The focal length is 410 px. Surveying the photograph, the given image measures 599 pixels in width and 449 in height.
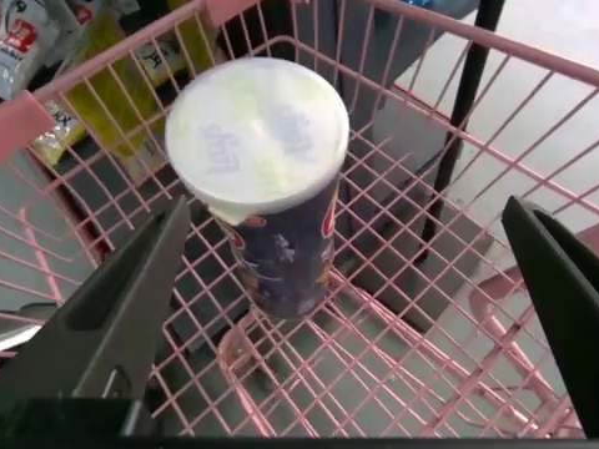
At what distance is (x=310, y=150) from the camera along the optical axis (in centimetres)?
14.9

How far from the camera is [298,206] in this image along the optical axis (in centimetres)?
15.1

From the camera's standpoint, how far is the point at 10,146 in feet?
0.961

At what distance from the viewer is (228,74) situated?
0.535 feet

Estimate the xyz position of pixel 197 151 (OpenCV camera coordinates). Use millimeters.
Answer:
(-37, -27, 151)

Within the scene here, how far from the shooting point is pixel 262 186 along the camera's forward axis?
14.5 cm

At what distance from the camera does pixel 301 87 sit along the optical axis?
158 millimetres

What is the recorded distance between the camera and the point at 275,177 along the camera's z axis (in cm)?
14.6

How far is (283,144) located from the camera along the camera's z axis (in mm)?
150

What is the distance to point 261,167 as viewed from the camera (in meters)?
0.147
